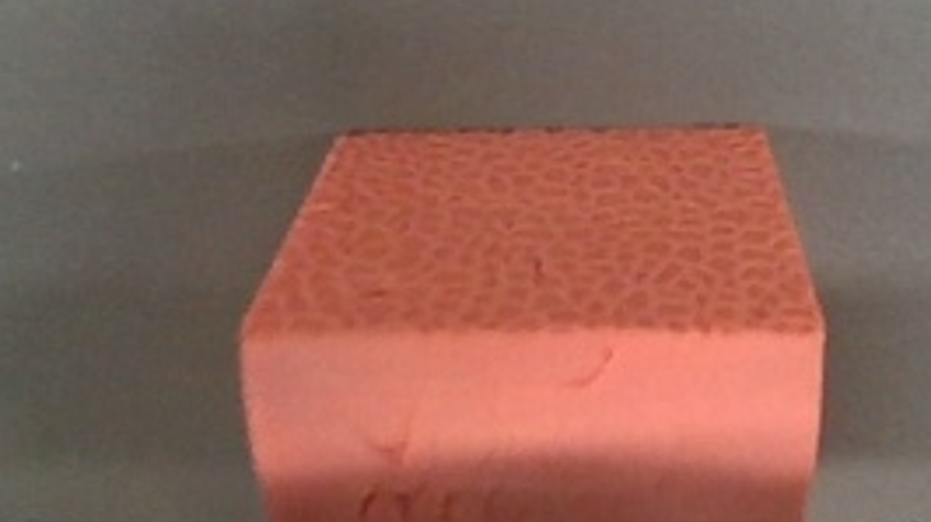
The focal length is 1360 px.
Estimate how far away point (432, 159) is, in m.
0.19
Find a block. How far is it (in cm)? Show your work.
Pixel: (530, 352)
Endpoints: (257, 472), (813, 472)
Size in the image = 813 - 257 = 556 px
Real size ≈ 5.9 cm
Depth = focal length · real size / size in the image = 1360 · 5.9 / 556 = 14.4 cm
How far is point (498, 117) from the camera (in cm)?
19.5
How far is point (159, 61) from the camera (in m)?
0.19
